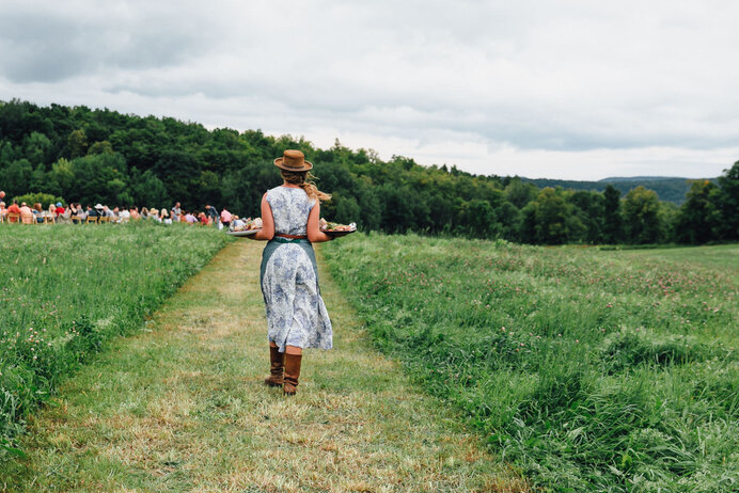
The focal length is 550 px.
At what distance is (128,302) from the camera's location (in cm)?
1007

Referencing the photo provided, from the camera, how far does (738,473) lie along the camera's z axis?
188 inches

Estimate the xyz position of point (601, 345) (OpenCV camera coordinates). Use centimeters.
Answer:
(324, 138, 830)

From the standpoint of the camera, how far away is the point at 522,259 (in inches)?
775

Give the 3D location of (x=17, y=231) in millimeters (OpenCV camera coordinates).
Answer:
(-14368, -609, 21156)

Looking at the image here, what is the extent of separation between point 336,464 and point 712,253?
59.2 metres

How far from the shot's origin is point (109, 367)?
23.7 ft

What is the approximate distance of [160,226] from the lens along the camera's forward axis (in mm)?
30770

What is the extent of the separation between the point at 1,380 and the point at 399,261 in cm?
1252

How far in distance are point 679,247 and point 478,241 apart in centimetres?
6066

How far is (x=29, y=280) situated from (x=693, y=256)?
49.9 m

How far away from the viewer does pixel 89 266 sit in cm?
1300

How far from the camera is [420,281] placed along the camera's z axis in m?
13.2

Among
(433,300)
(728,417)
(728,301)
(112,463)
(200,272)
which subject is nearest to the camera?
(112,463)

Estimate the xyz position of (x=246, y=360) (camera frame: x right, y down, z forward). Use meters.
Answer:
(-1.82, 1.65, 7.98)

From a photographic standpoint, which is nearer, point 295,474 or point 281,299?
point 295,474

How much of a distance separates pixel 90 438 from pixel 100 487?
3.24 feet

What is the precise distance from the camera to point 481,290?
12158mm

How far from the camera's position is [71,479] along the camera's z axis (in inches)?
172

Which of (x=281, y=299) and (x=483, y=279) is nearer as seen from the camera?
(x=281, y=299)

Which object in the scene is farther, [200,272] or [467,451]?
[200,272]

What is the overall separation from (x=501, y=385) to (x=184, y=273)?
1095cm

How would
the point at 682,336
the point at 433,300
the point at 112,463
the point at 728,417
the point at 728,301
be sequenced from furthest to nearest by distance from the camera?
the point at 728,301, the point at 433,300, the point at 682,336, the point at 728,417, the point at 112,463
